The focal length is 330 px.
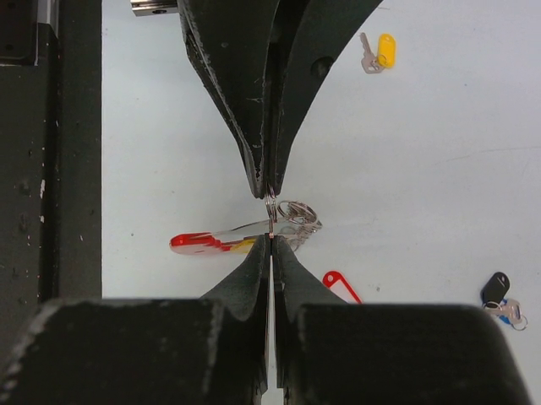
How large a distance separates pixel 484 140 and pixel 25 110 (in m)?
0.49

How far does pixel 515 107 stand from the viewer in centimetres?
43.5

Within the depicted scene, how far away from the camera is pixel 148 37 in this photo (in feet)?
1.03

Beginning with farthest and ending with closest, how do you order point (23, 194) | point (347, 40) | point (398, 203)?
point (398, 203) > point (23, 194) > point (347, 40)

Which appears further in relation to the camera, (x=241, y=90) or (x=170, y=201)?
(x=170, y=201)

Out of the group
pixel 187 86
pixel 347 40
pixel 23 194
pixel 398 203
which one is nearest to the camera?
pixel 347 40

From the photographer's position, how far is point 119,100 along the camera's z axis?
29.6cm

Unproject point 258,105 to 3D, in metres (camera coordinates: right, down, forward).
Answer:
(-0.005, -0.034, 0.112)

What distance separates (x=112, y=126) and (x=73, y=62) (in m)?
0.07

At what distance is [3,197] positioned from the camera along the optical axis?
0.25m

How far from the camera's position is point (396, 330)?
32mm

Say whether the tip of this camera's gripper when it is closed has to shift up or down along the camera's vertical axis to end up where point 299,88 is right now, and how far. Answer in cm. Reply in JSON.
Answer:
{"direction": "up", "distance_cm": 5.6}

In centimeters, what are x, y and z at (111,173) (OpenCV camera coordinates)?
(-14.0, -2.7, 28.2)

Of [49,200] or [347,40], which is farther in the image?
[49,200]

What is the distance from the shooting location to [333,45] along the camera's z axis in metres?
0.10

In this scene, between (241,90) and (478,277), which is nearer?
(241,90)

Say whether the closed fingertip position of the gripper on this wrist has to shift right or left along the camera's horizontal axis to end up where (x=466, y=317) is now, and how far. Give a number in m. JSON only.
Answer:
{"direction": "right", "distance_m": 0.021}

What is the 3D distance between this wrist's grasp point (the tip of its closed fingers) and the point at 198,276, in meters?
0.15

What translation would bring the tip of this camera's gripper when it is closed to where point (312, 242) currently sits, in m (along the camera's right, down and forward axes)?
(0.038, 0.020, 0.169)

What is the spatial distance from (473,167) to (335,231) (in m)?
0.20

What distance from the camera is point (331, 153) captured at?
0.34 metres

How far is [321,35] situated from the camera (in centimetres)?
9.2

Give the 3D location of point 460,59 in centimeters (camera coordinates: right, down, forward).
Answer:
(24.2, -18.9, 42.5)

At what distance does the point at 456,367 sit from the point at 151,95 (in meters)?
0.33

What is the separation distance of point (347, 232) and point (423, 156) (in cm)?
13.5

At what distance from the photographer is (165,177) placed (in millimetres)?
293

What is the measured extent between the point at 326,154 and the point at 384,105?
0.10 metres
